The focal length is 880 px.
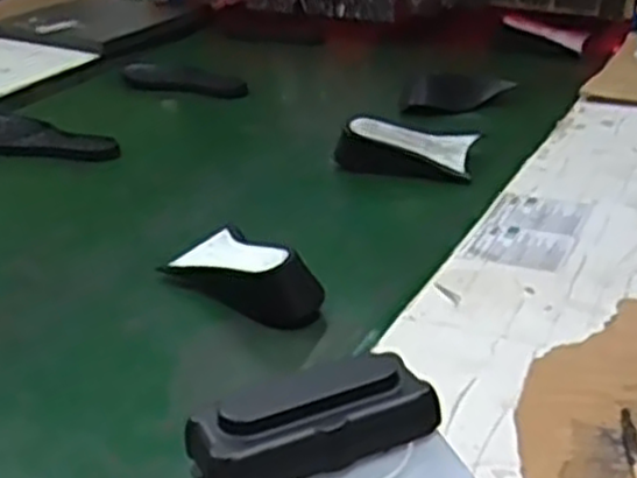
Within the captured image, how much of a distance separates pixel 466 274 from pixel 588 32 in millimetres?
772

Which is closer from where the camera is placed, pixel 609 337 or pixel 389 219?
pixel 609 337

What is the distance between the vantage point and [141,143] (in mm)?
1127

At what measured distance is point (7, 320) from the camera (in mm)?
757

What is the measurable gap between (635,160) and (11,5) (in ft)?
6.901

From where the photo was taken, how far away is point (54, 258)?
86.3 cm

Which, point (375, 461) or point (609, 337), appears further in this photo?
point (609, 337)

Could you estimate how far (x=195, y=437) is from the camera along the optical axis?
0.387 meters

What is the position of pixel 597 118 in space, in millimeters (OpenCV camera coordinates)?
(333, -143, 1056)

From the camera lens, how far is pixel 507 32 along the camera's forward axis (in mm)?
1384

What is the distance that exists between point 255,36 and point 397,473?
126.3cm

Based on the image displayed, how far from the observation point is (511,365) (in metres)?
0.614

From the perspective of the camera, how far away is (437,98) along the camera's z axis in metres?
1.153

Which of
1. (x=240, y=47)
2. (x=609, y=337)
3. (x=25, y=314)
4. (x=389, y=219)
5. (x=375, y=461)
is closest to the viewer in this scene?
(x=375, y=461)

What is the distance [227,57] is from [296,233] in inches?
25.68

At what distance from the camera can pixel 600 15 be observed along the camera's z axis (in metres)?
1.318

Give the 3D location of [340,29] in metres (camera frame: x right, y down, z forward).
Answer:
(0.037, -0.354, 1.496)

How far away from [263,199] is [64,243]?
0.210m

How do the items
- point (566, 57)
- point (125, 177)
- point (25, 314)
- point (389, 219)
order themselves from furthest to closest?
point (566, 57) > point (125, 177) > point (389, 219) > point (25, 314)

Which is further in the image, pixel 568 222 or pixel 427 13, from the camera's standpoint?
pixel 427 13

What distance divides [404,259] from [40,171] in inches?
18.65

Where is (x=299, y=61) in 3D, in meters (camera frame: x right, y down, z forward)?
(-0.033, -0.313, 1.556)

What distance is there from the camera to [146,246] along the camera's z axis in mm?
861
